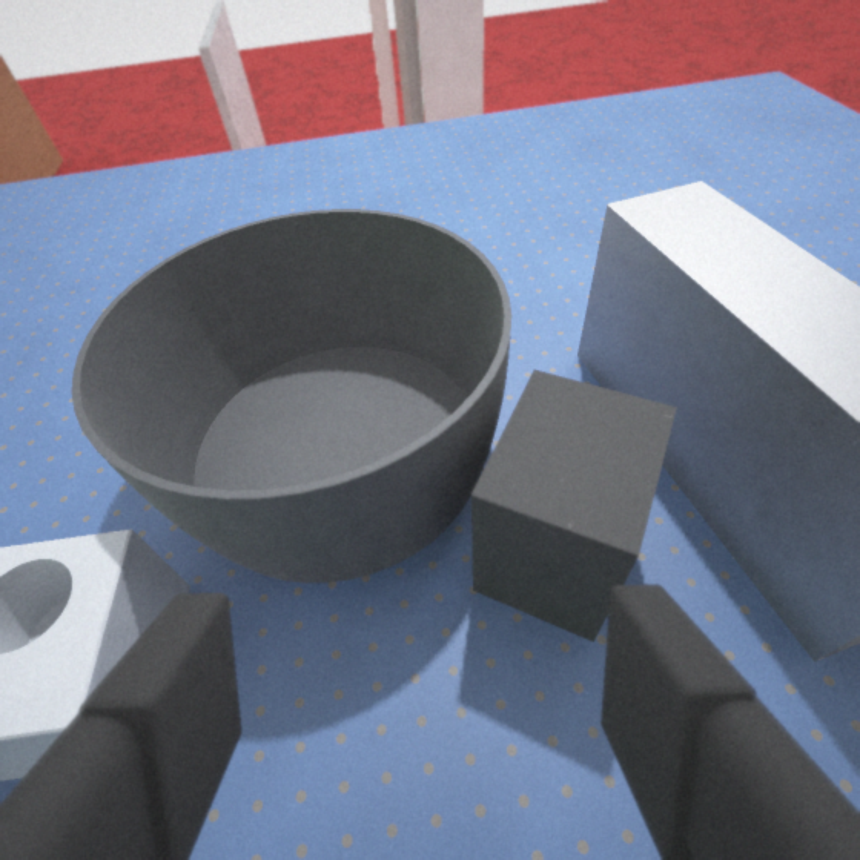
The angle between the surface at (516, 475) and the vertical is 90°.
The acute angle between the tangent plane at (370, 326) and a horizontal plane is 79°.
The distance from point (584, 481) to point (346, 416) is 10.4 cm.
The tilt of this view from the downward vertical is 40°.
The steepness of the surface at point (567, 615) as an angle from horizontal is 90°.
